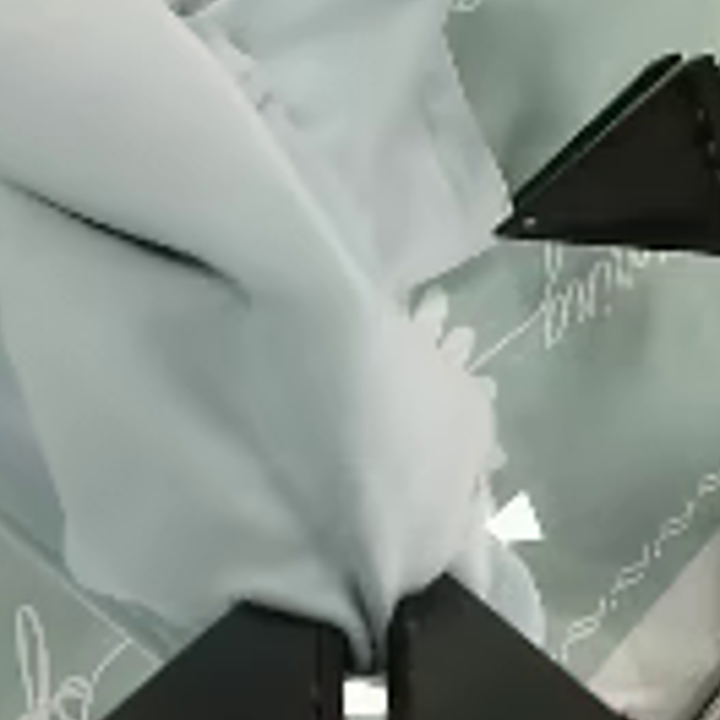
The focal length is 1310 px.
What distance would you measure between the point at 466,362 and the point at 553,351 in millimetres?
47

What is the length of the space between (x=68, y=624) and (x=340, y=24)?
0.675ft

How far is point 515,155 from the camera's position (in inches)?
18.98

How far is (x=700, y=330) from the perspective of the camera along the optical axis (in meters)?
0.555

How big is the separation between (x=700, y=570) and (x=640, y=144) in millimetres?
209

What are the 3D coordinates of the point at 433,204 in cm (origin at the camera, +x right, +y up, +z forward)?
(2.5, 5.3, 44.6)

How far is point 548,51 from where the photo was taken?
0.498 metres

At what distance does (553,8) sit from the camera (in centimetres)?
50.3

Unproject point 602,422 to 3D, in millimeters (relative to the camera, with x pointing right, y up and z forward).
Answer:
(94, -24, 505)

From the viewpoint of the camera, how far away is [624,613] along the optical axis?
50.1 cm

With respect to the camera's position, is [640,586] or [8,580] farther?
[640,586]

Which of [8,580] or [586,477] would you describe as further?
[586,477]

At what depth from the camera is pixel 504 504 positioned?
0.463 m

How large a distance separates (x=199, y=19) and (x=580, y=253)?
18.7cm

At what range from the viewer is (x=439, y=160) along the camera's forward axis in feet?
1.473

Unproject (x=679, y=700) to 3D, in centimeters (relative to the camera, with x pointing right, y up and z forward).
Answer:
(12.8, -13.7, 52.0)

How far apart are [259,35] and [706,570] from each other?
29.1cm

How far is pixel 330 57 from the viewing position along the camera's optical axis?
42.0 cm

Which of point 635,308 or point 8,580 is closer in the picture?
point 8,580

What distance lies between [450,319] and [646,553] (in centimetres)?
13.7

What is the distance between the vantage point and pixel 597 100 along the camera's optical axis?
516 millimetres
